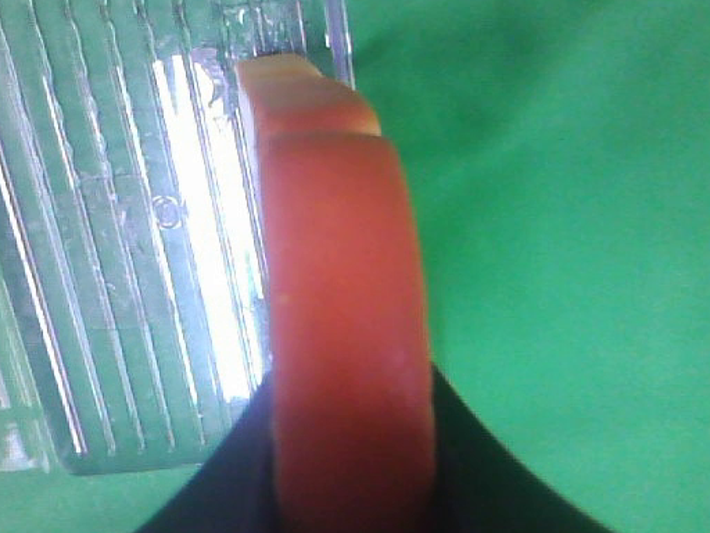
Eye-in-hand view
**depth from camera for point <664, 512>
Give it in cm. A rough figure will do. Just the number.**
25

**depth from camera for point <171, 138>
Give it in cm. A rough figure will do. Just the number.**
21

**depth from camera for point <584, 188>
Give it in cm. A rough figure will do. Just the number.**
21

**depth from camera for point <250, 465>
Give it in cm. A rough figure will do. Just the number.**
9

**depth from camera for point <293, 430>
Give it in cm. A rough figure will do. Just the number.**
8

